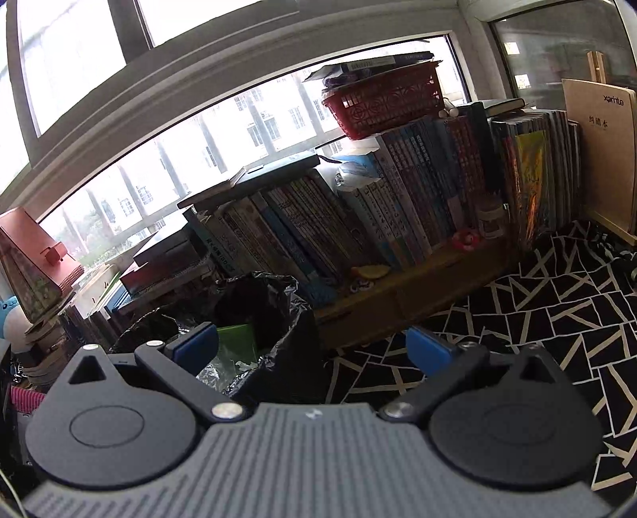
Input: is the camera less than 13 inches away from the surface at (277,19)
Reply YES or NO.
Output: NO
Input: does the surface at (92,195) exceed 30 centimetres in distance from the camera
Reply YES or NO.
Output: YES
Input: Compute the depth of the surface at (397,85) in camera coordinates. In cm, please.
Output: 40.6
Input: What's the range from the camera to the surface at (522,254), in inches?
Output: 18.0
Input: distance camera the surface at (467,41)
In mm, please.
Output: 497
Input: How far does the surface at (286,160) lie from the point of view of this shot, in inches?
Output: 19.4
